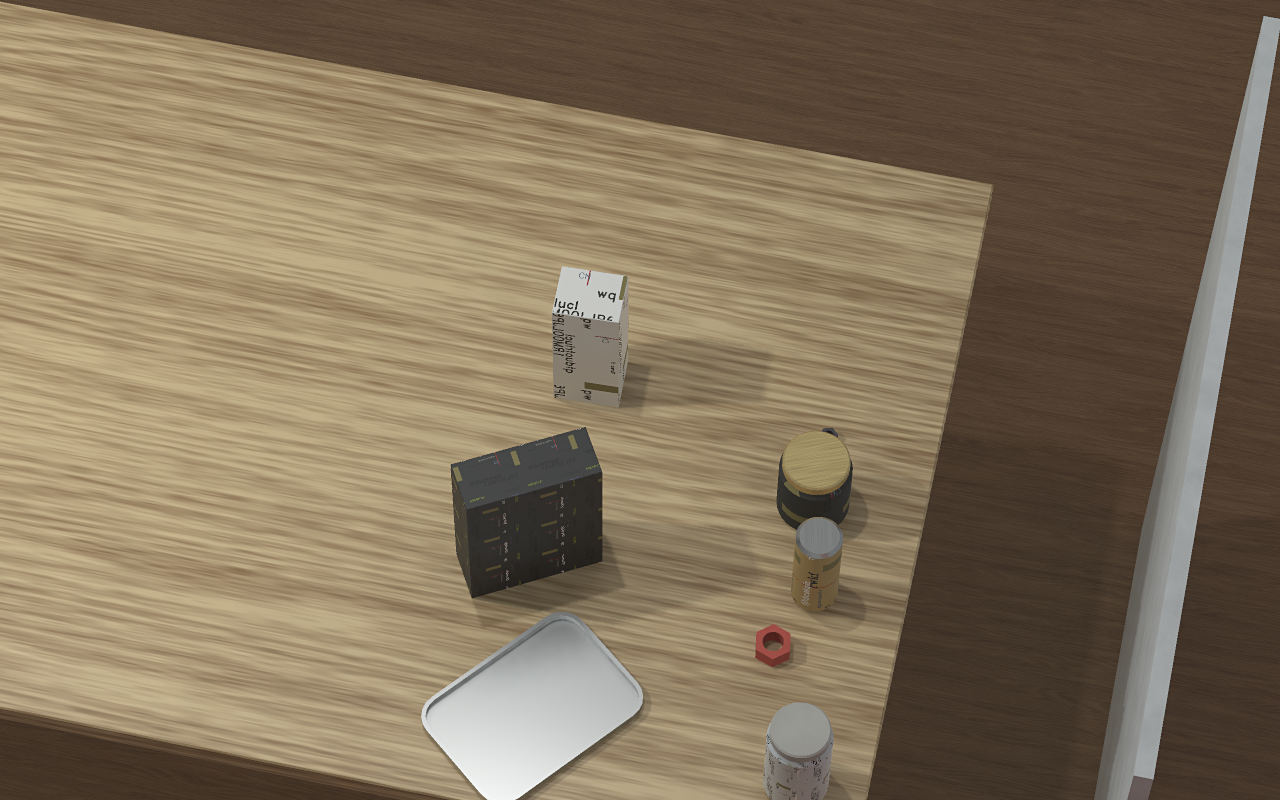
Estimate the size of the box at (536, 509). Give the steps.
True size: about 16.8 cm
Opposite edges: (455, 532), (601, 492)
Apparent size = sqrt((601 - 455)^2 + (532 - 492)^2) = 151 px
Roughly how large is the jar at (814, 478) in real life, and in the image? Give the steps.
True size: about 9.7 cm
Opposite edges: (812, 517), (818, 431)
Apparent size = sqrt((818 - 812)^2 + (517 - 431)^2) = 86 px
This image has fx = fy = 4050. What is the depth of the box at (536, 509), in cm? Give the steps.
Depth = focal length * true size / apparent size = 4050 * 16.8 / 151 = 450.6 cm
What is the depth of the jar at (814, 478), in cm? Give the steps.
Depth = focal length * true size / apparent size = 4050 * 9.7 / 86 = 456.8 cm
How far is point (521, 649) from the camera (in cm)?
455.6
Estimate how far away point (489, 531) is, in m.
4.470
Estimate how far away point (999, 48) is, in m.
5.940
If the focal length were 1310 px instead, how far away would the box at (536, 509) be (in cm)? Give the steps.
Depth = focal length * true size / apparent size = 1310 * 16.8 / 151 = 145.7 cm
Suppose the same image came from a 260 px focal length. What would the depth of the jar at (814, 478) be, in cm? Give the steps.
Depth = focal length * true size / apparent size = 260 * 9.7 / 86 = 29.3 cm
